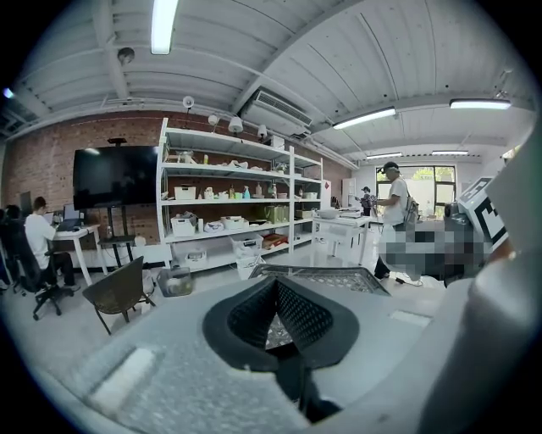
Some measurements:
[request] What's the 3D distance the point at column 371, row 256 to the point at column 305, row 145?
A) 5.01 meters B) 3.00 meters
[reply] B) 3.00 meters
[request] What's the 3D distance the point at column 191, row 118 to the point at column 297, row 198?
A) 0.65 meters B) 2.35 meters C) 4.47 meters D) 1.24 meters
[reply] B) 2.35 meters
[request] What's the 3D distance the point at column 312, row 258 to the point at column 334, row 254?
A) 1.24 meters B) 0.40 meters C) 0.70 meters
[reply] C) 0.70 meters
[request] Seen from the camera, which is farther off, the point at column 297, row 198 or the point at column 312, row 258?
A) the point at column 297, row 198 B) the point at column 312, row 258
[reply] A) the point at column 297, row 198
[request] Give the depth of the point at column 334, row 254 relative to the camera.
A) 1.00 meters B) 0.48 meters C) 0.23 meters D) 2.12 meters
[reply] D) 2.12 meters
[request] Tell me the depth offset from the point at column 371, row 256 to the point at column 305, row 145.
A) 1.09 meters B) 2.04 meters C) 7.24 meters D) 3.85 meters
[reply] A) 1.09 meters
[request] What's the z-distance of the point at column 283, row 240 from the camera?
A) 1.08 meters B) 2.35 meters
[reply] B) 2.35 meters
